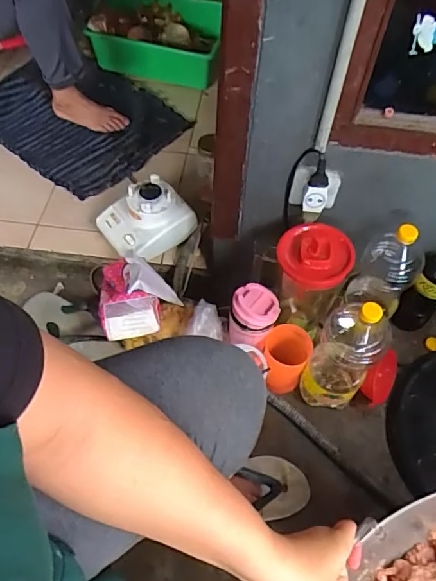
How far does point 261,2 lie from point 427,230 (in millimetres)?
488

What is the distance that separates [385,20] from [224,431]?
1.721ft

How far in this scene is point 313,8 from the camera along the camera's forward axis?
21.84 inches

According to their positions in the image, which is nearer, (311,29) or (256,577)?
(256,577)

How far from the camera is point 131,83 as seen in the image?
1.297 meters

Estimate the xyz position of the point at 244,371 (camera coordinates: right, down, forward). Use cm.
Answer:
(2.5, 7.6, 44.2)

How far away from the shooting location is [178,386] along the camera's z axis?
16.34 inches

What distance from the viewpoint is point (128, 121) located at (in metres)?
1.193

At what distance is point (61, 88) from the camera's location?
1144 mm

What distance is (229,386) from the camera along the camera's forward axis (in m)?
0.423

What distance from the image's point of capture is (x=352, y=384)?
809 mm

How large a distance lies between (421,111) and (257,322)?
40.8cm

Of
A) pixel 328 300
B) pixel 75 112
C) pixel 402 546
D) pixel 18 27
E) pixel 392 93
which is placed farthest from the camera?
pixel 75 112

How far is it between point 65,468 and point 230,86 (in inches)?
21.20

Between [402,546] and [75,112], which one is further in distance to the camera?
[75,112]

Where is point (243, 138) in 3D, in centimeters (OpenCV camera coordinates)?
(4.0, -23.4, 73.9)

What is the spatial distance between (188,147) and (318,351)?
24.37 inches

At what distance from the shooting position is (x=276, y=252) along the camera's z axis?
0.800 metres

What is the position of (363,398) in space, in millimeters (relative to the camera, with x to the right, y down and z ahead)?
(283, 210, 909)

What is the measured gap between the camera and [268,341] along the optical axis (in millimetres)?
872

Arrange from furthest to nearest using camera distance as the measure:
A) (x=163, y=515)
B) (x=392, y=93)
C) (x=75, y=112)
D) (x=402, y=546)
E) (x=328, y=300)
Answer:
(x=75, y=112) → (x=328, y=300) → (x=392, y=93) → (x=402, y=546) → (x=163, y=515)

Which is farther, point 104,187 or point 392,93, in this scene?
point 104,187

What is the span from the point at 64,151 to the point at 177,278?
437mm
